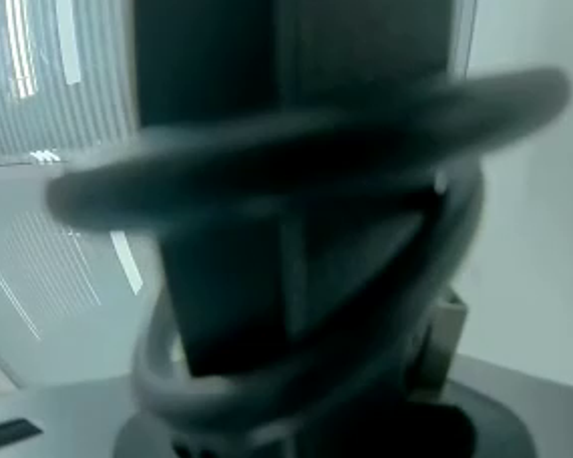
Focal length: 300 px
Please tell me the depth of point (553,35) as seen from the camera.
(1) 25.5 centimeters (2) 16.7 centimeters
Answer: 2
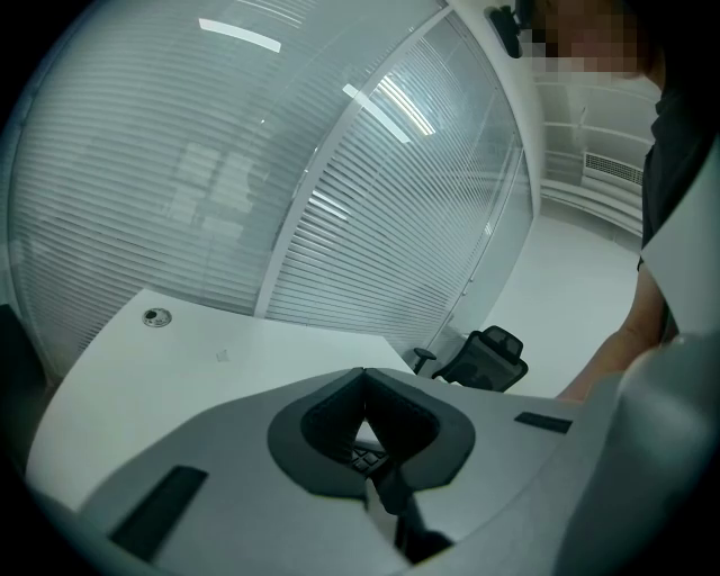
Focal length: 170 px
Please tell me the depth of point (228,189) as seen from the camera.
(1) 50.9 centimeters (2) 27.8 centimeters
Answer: 2
